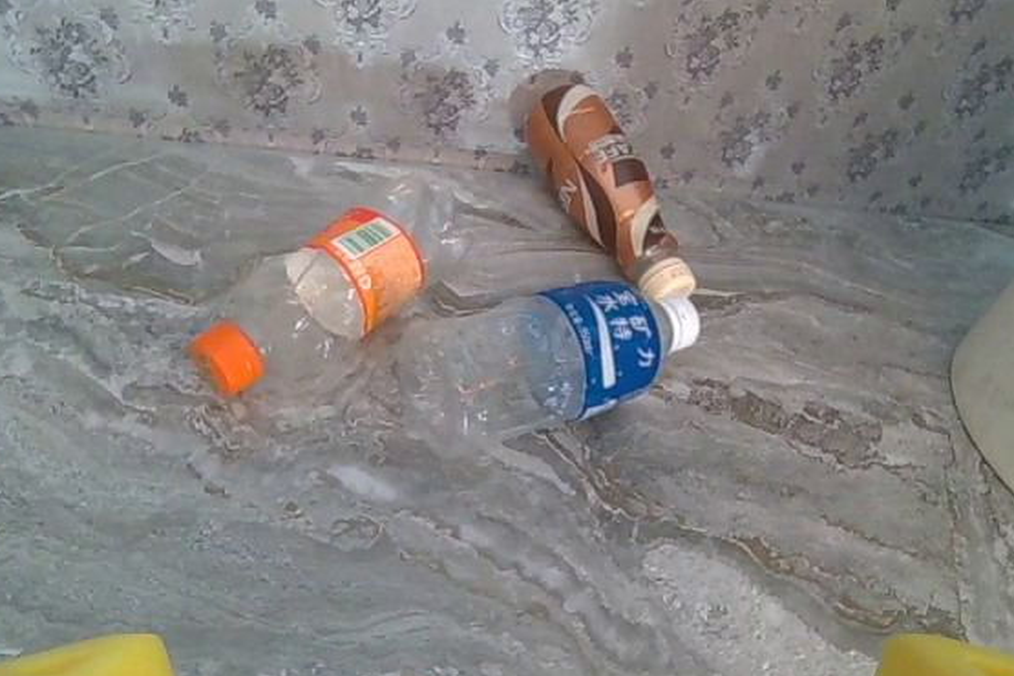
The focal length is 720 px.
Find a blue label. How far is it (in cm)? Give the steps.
Pixel: (609, 315)
Endpoints: (591, 284), (624, 397)
Size in pixels = sqrt((624 - 591)^2 + (397 - 284)^2) = 118 px
True size ≈ 5.8 cm
Depth = focal length * true size / size in pixels = 720 * 5.8 / 118 = 35.4 cm
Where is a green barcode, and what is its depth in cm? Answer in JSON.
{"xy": [375, 232], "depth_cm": 35.2}
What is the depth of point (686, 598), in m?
0.329
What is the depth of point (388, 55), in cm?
46.2
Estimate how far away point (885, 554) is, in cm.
36.8
